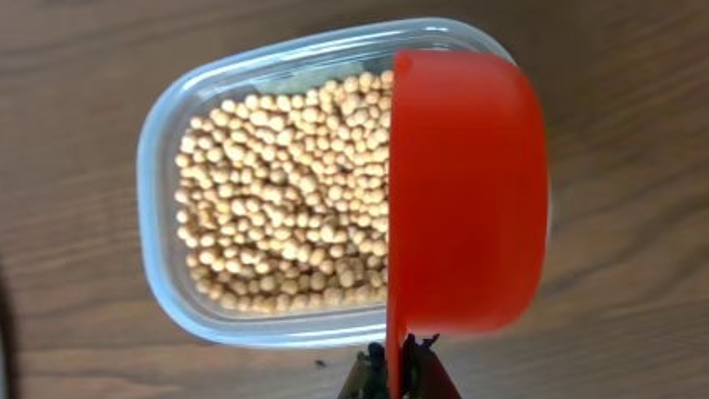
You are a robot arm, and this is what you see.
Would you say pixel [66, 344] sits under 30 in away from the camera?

Yes

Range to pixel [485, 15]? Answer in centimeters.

Around 27.9 cm

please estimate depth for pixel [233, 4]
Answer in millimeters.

Around 312 mm

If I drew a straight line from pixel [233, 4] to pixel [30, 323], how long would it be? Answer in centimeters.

Around 21.4 cm

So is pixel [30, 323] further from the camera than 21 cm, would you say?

Yes

